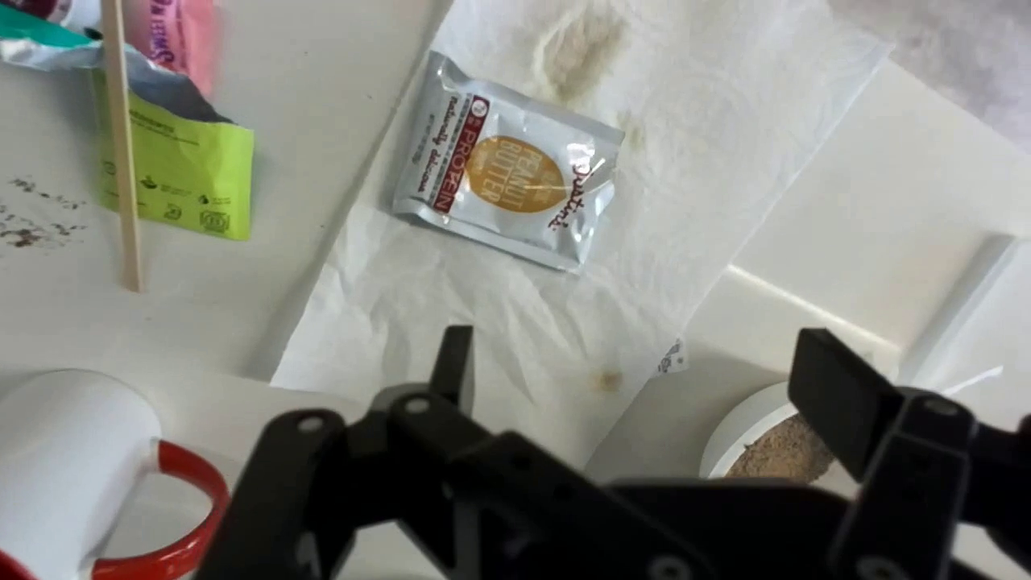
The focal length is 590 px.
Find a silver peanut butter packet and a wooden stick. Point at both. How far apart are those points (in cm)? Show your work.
Silver peanut butter packet: pixel (515, 169), depth ≈ 26.6 cm
Wooden stick: pixel (121, 161), depth ≈ 23.3 cm
Offset across the image ≈ 15.5 cm
Depth offset = 26.6 - 23.3 = 3.3 cm
Total distance = sqrt(offset across the image^2 + depth offset^2) = sqrt(15.5^2 + 3.3^2) = 15.8 cm
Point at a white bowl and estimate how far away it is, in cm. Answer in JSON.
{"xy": [724, 448], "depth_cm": 29.4}
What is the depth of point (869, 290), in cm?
32.7
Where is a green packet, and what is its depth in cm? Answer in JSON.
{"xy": [178, 178], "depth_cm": 24.0}
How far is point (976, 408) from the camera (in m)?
0.369
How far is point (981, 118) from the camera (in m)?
0.299
